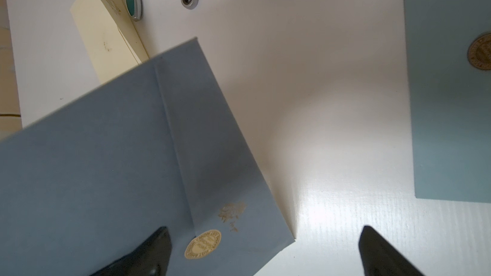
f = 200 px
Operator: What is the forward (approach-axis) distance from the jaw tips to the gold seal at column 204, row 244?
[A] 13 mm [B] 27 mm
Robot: B
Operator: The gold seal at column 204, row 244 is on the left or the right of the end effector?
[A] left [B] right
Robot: A
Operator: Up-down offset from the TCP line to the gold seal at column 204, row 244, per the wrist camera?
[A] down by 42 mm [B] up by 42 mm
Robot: A
